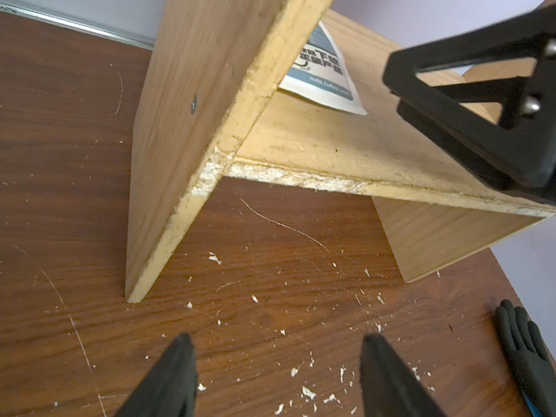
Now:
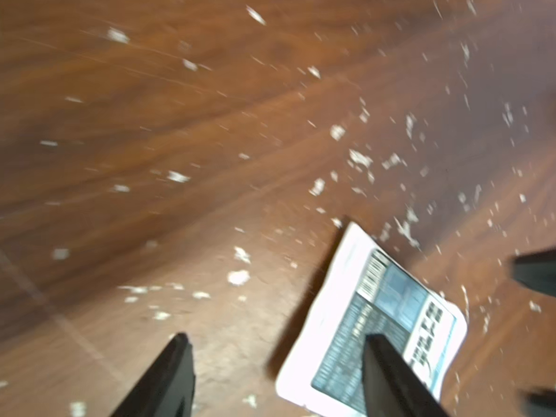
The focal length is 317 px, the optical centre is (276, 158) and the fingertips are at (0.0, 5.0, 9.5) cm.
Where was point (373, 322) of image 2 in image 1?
out of view
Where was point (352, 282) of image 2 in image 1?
out of view
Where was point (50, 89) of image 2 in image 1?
[155, 329]
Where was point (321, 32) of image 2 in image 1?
[288, 309]
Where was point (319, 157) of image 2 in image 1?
[282, 388]
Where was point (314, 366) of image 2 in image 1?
out of view
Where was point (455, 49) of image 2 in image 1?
[371, 325]
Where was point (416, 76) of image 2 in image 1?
[345, 340]
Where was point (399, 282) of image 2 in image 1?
out of view
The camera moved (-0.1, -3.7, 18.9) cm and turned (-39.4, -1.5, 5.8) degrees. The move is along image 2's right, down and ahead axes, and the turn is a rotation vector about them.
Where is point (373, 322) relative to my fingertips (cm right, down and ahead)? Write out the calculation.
Same point in image 1: out of view, so can't triangulate
Depth by eye: about 18.9 cm
Right of the camera: about 5.8 cm
Down from the camera: about 9.0 cm
Offset = (right, down, depth) - fingertips = (5.8, 9.0, 18.9) - (0.0, 5.0, 9.5) = (5.8, 4.0, 9.4) cm
Is that point where the fingertips would close? no
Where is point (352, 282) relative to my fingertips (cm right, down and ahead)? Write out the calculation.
Same point in image 1: out of view, so can't triangulate
Depth by eye: about 18.6 cm
Right of the camera: about 4.5 cm
Down from the camera: about 6.7 cm
Offset = (right, down, depth) - fingertips = (4.5, 6.7, 18.6) - (0.0, 5.0, 9.5) = (4.5, 1.7, 9.1) cm
Is that point where the fingertips would close? no
